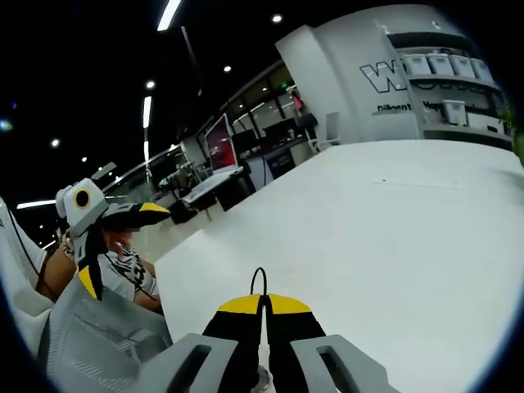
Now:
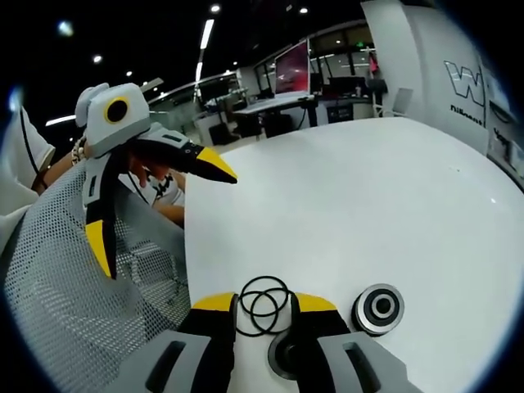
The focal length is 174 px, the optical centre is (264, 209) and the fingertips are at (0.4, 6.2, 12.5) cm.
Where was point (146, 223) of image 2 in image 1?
[136, 314]
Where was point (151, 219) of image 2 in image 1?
[139, 312]
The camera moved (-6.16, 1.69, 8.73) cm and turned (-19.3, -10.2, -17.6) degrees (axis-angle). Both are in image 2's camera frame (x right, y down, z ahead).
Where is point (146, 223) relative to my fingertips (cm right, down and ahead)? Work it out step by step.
In image 1: (136, 314)
Lens distortion: too large to triangulate
Depth ≈ 19.5 cm
Right of the camera ≈ -15.8 cm
Down from the camera ≈ 1.8 cm
Offset = (right, down, depth) − fingertips = (-15.8, 1.8, 19.5) − (0.4, 6.2, 12.5) = (-16.2, -4.4, 7.0) cm
If I closed now, would that point be between the fingertips? no
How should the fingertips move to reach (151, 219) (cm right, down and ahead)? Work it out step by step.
In image 1: (139, 312)
Lens distortion: too large to triangulate
Depth ≈ 20.4 cm
Right of the camera ≈ -15.6 cm
Down from the camera ≈ 1.4 cm
Offset = (right, down, depth) − fingertips = (-15.6, 1.4, 20.4) − (0.4, 6.2, 12.5) = (-16.0, -4.8, 7.9) cm
If I closed now, would that point be between the fingertips? no
